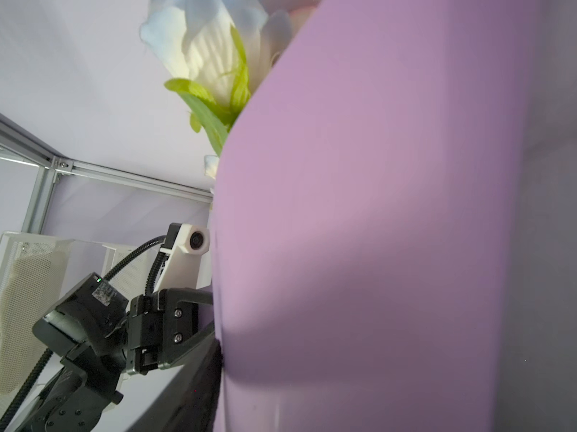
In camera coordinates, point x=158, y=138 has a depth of 35.0 centimeters.
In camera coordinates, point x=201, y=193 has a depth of 72.5 centimeters.
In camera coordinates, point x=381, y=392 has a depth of 7.7 centimeters.
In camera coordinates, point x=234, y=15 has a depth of 8.6 centimeters.
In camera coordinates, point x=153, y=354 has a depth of 22.8 centimeters.
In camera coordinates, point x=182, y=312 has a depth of 23.8 centimeters.
